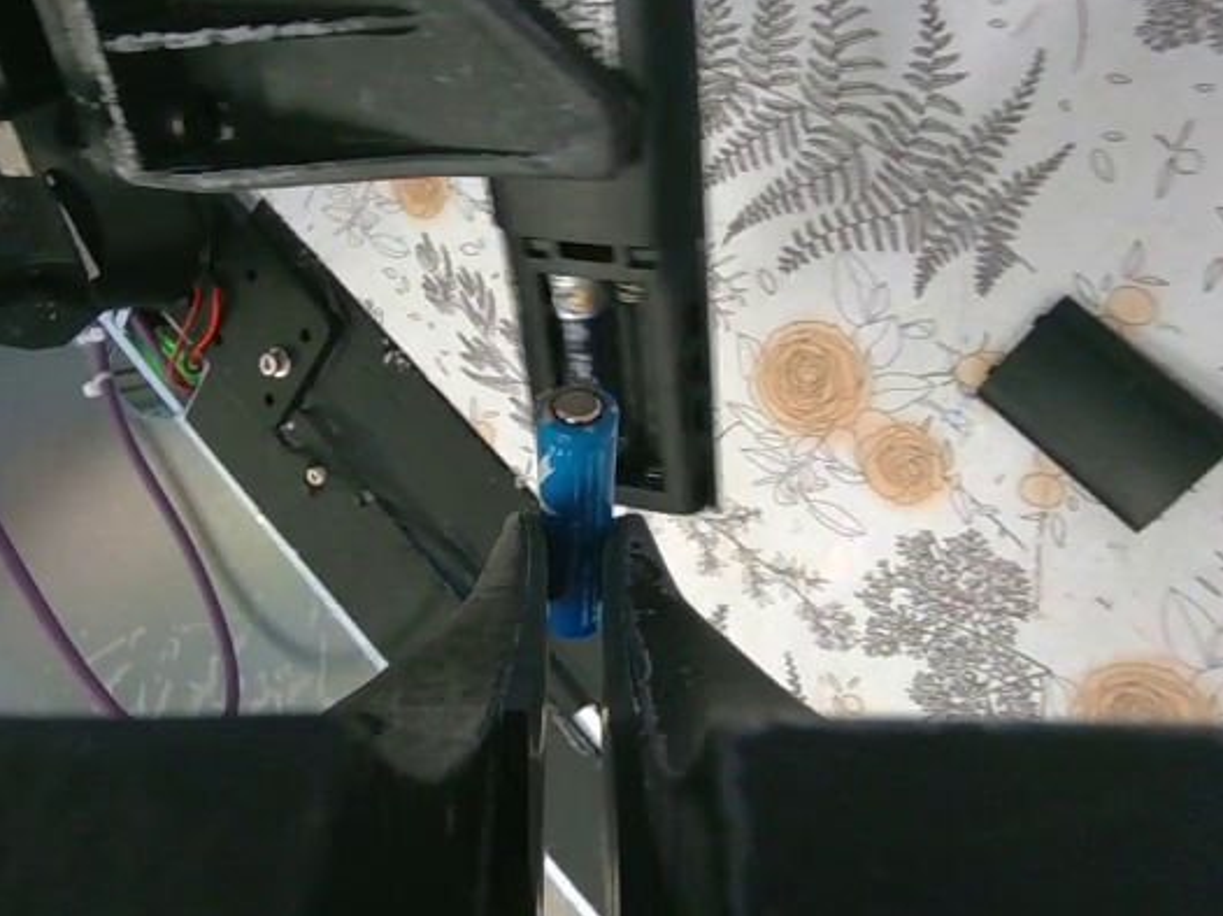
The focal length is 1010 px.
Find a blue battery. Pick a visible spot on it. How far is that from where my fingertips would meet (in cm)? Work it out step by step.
Where the fingertips would meet: at (578, 535), depth ≈ 14.9 cm
Blue battery: at (577, 410), depth ≈ 13.0 cm
Forward = object depth - fingertip depth = 13.0 - 14.9 = -1.9 cm
Right of the fingertips ≈ 0.0 cm
Down from the fingertips ≈ -1.8 cm
Distance = sqrt(forward^2 + right^2 + down^2) = sqrt((-1.9)^2 + 0.0^2 + (-1.8)^2) = 2.6 cm
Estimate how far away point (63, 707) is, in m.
0.612
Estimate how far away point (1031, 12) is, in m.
0.287
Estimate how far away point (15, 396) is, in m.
0.574
